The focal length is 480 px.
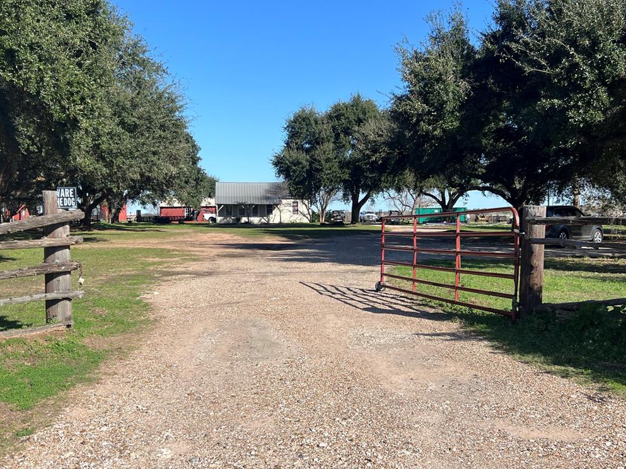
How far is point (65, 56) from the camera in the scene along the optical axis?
1433 cm

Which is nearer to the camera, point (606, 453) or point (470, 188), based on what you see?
point (606, 453)

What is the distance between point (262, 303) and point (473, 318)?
382cm

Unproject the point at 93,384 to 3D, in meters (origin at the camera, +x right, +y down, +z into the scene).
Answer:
(-2.21, 1.52, 4.85)

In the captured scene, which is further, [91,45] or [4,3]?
[91,45]

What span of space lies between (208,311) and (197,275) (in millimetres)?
5154

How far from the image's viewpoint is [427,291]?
1005 centimetres

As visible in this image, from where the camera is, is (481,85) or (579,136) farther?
(481,85)

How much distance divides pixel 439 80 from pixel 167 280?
1073 cm

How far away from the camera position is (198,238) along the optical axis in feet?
105

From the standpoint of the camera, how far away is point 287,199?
7094 cm

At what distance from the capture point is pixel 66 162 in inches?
672

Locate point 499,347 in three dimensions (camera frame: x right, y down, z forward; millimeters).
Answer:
(2282, 1388, 5882)

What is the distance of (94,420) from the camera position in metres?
4.01

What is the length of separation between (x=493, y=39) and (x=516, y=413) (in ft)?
51.0

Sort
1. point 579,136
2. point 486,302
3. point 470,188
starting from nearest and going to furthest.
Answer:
point 486,302 < point 579,136 < point 470,188

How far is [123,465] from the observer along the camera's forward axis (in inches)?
130

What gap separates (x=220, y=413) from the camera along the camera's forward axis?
411cm

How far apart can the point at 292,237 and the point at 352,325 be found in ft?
81.4

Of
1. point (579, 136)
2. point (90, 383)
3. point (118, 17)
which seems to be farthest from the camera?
point (118, 17)

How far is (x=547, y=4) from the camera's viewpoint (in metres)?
14.7

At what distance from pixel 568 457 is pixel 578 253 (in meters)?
3.78

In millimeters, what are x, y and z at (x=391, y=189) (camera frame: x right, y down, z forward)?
(8110, -4646, 49902)
